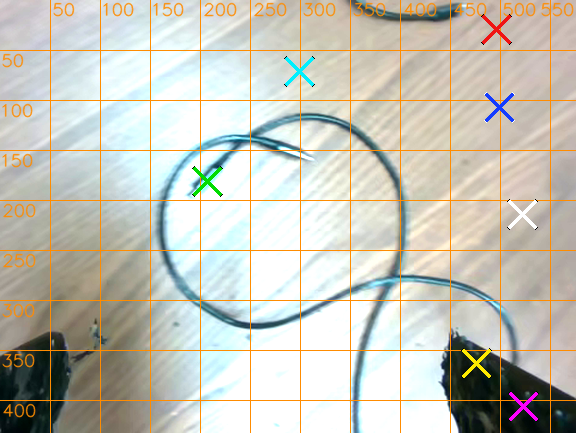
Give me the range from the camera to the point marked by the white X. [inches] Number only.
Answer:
15.2
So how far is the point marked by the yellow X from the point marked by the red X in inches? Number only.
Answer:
15.4
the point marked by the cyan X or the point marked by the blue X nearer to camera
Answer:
point marked by the cyan X
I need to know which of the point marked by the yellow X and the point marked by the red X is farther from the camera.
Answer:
point marked by the red X
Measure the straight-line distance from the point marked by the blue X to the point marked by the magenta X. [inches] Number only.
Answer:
14.6
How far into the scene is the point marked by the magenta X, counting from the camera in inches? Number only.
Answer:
2.8
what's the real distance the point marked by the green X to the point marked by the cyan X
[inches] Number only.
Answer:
4.6
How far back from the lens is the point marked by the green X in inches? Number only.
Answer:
11.6
